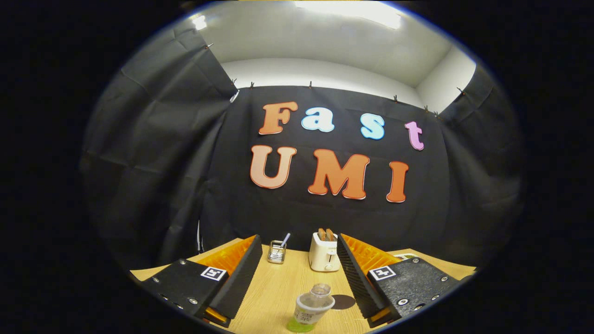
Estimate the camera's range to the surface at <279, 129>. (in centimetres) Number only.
102.7

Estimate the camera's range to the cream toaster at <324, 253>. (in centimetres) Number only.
48.1

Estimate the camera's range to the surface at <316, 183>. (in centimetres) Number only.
88.7

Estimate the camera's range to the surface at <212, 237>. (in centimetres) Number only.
78.3

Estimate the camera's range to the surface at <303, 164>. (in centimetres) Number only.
92.9

